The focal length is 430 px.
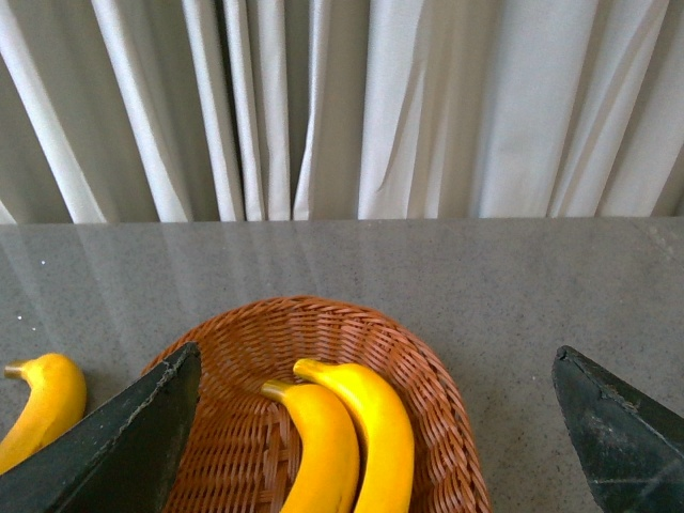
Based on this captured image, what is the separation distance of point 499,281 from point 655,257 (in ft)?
0.755

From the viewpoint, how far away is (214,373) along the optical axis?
358 millimetres

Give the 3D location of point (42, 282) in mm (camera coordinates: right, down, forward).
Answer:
(-379, 27, 533)

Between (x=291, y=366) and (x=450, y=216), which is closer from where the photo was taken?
(x=291, y=366)

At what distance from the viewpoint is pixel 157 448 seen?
7.9 cm

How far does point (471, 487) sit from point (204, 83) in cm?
52.7

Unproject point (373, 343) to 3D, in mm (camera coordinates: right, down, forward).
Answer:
(27, 70, 364)

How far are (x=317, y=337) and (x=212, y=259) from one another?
0.252m

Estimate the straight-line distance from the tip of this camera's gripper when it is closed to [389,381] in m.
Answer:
0.263

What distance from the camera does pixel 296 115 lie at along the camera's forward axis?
57.6cm

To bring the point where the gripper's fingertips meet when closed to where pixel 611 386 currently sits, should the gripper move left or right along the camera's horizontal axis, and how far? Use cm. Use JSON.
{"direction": "right", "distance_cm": 4.5}

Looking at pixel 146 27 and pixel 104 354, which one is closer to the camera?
pixel 104 354

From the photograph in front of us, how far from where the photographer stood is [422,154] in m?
0.592

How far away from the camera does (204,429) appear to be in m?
0.339

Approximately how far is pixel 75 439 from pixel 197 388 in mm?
31

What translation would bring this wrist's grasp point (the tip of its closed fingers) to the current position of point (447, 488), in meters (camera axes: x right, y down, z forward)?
(0.057, 0.118, 0.160)

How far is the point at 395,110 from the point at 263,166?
0.203m

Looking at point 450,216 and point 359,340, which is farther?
point 450,216

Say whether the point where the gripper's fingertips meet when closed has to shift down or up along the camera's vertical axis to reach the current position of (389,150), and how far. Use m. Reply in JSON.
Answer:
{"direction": "up", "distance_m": 0.173}

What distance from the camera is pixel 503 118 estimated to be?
1.859ft

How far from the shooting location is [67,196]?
640 millimetres

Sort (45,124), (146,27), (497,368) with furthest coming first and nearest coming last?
(45,124), (146,27), (497,368)

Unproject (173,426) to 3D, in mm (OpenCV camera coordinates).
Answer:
(-34, 33, 85)

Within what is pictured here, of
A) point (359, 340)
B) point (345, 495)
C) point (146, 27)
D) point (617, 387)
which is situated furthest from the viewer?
point (146, 27)

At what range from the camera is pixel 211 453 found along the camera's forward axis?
1.056 ft

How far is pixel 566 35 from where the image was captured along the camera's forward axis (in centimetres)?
48.9

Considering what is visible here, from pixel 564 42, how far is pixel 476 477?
0.492 meters
